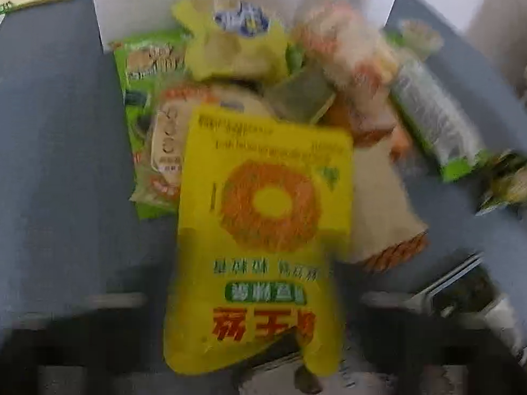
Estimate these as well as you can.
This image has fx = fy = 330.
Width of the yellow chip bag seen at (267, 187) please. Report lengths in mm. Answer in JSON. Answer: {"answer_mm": 65}
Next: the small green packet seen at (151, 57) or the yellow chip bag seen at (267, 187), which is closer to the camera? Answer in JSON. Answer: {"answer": "yellow chip bag"}
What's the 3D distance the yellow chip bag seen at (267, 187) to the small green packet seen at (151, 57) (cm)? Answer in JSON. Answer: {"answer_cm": 13.2}
